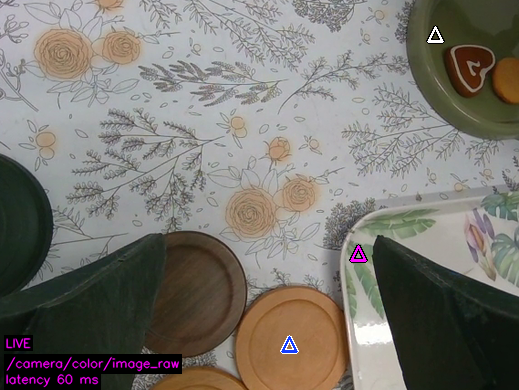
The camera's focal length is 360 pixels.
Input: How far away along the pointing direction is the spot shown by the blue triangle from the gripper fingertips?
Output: 0.7 cm.
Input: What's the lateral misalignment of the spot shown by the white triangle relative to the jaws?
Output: Right: 14.5 cm.
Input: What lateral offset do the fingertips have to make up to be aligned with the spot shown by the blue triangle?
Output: Right: 1.4 cm.
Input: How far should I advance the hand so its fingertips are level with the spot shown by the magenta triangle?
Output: 7.0 cm.
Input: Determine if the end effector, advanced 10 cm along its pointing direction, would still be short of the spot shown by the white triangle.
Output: Yes.
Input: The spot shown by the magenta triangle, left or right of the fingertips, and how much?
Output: Right: 6.9 cm.
